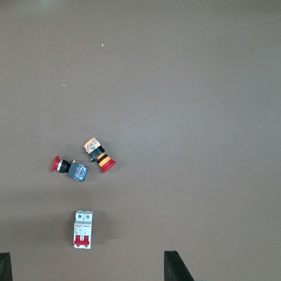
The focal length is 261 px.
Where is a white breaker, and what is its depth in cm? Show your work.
Location: (84, 229)
Opposite edges: (81, 248), (84, 210)
Apparent size = sqrt((84 - 81)^2 + (248 - 210)^2) = 38 px
Physical size ≈ 7.8 cm
Depth = focal length * physical size / apparent size = 261 * 7.8 / 38 = 53.6 cm
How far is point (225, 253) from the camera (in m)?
0.609
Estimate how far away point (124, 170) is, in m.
0.602
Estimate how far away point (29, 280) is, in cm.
60.5
